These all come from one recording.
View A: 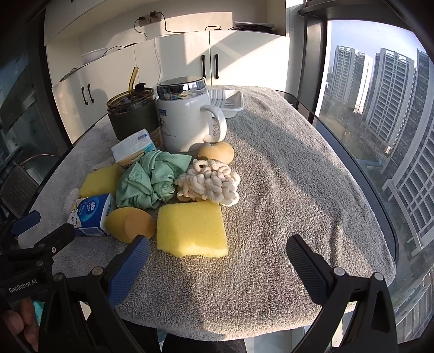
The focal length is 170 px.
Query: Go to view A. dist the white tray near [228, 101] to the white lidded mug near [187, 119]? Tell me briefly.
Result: Somewhere around 11.6 inches.
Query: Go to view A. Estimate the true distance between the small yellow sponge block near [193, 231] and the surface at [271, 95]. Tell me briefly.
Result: Straight line: 23.4 inches.
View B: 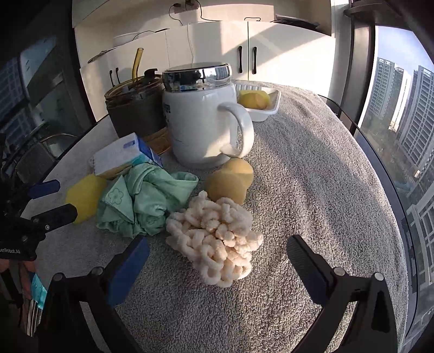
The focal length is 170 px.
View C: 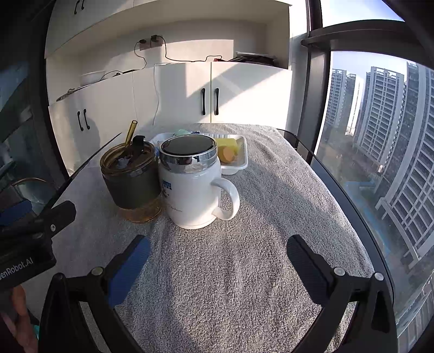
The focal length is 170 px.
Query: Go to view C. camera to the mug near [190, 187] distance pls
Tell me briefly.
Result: Depth: 7.8 inches.
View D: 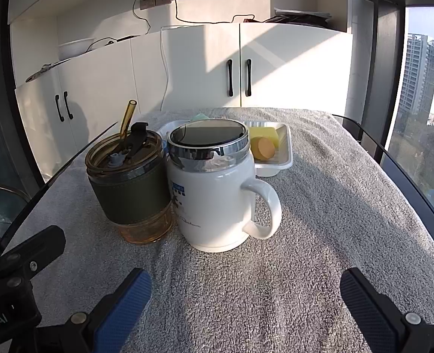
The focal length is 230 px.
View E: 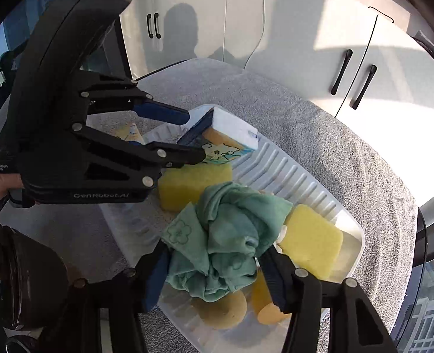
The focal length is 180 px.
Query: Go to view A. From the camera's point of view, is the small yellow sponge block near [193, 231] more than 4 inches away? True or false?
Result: True
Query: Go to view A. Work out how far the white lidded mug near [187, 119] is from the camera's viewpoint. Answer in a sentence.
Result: That's 8.7 inches.
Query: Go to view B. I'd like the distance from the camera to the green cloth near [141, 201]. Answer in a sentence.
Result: That's 4.8 inches.
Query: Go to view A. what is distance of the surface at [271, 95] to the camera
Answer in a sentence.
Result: I'd say 21.0 inches.
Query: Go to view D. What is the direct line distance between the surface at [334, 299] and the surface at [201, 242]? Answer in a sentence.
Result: They're about 5.7 inches apart.
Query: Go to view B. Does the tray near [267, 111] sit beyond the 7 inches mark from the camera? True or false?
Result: True
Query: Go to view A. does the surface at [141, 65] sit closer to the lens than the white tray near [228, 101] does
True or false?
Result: False
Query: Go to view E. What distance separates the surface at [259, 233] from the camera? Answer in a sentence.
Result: It's about 3.7 inches away.
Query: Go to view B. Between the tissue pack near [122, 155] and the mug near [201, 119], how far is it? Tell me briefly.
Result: Around 3.3 inches, point to point.
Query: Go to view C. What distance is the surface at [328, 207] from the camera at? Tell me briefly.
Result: Roughly 11.1 inches.
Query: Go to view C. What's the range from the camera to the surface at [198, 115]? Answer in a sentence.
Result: The surface at [198, 115] sits about 29.2 inches away.
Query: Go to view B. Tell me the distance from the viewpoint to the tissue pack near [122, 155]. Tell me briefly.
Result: Roughly 5.0 inches.
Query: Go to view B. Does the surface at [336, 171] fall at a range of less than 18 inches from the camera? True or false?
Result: True
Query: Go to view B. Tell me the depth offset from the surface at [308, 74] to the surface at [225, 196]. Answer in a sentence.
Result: Depth difference is -14.9 inches.
